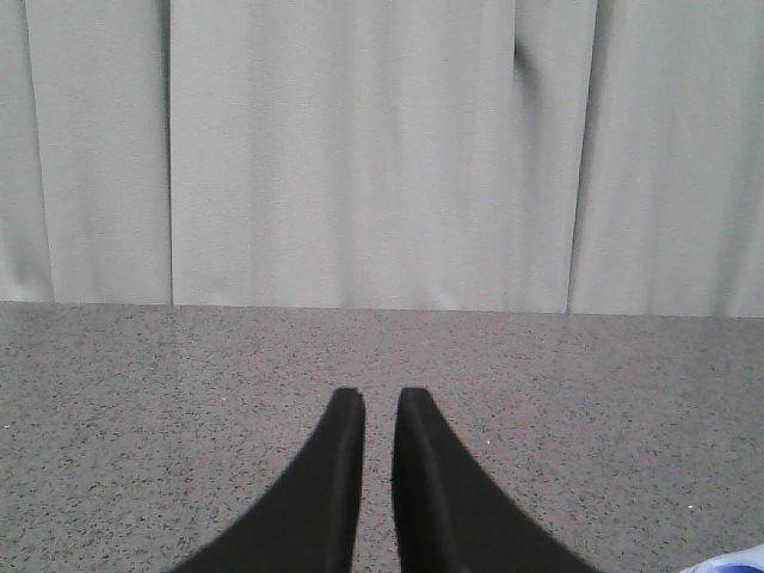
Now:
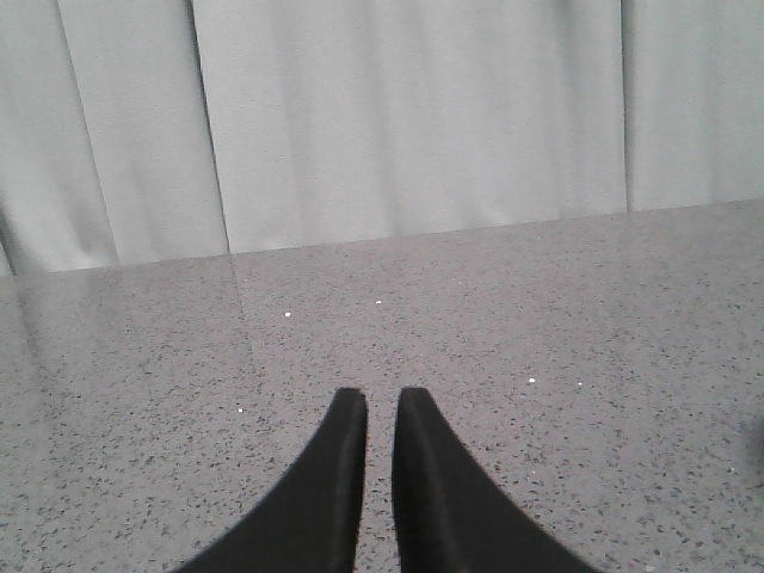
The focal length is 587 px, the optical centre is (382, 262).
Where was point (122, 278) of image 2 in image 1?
[54, 319]
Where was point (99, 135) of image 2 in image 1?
[52, 169]
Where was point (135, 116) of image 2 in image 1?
[93, 155]
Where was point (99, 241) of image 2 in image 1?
[35, 274]
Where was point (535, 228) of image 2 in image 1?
[480, 318]
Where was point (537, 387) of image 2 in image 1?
hidden
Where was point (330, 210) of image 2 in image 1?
[282, 274]
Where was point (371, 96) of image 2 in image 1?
[339, 170]
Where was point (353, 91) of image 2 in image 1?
[322, 163]
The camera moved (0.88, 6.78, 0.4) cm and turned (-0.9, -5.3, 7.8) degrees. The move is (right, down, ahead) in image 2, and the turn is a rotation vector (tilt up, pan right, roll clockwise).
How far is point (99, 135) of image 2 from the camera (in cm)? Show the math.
Same point in image 1: (52, 169)
Lens distortion: small
Corrected for the turn = (52, 169) rotated by (0.9, 5.3, -7.8) degrees = (110, 204)
Disparity in y = 204 - 135 = 69 px
Pixels from centre = 204 - 262 = -58 px
Depth = (focal length · move down - pixels from centre · move ahead) / disparity = (587 · 6.78 - (-58) · 0.4) / 69 = (3979.86 - (-23.2)) / 69 = 4003.06 / 69 = 58.0 cm
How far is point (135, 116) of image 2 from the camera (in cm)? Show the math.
Same point in image 1: (93, 155)
Lens distortion: small
Corrected for the turn = (93, 155) rotated by (0.9, 5.3, -7.8) degrees = (145, 185)
Disparity in y = 185 - 116 = 69 px
Pixels from centre = 185 - 262 = -77 px
Depth = (focal length · move down - pixels from centre · move ahead) / disparity = (587 · 6.78 - (-77) · 0.4) / 69 = (3979.86 - (-30.8)) / 69 = 4010.66 / 69 = 58.1 cm
